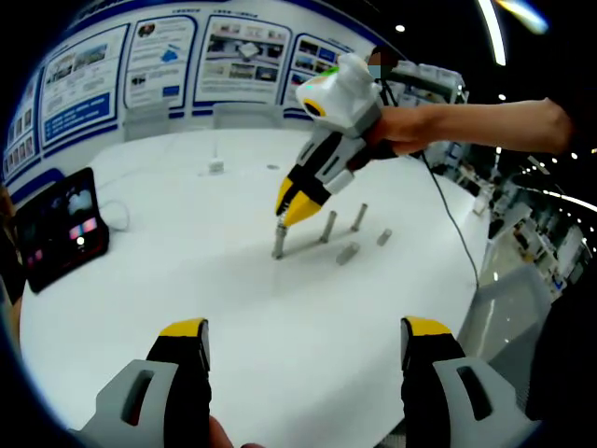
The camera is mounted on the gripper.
Compare the depth of the point at (238, 341) and the point at (218, 189). Which is farther?
the point at (218, 189)
How far is the point at (369, 231) from where the picture was taken? Roughly is fine.
39 centimetres
Depth-wise, which is further back, the point at (373, 175) or the point at (262, 201)?
the point at (373, 175)
Which is nearer to the camera, would you say: the point at (179, 179) or the point at (444, 266)?
the point at (444, 266)
